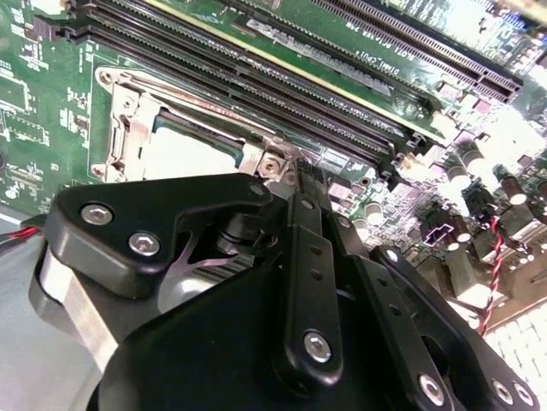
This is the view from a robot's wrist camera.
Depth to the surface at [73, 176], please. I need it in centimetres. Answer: 18.8 cm
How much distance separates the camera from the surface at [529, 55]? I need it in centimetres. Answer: 11.7 cm
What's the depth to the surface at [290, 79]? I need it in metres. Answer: 0.133 m
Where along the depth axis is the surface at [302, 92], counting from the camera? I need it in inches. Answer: 5.4 in
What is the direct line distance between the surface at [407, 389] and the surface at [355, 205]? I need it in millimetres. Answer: 115 mm
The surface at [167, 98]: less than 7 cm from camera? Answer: nope
